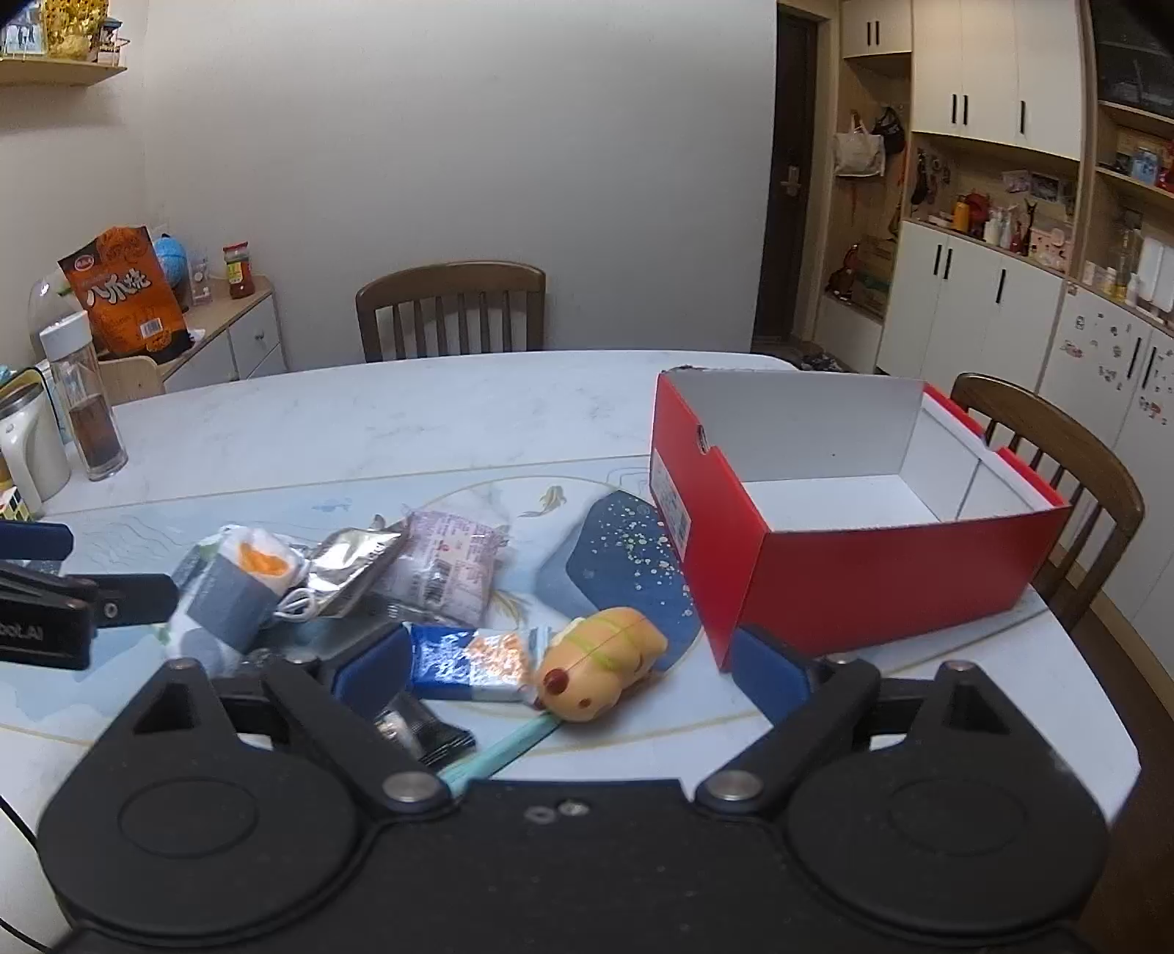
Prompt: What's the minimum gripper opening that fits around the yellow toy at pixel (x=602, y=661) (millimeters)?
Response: Approximately 46mm.

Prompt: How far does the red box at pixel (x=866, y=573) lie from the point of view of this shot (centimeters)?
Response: Approximately 27.5cm.

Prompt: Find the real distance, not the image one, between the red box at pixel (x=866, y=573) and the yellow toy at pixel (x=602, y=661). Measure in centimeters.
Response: Approximately 15.6cm.

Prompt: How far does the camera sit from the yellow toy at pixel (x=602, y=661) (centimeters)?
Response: Approximately 26.7cm.

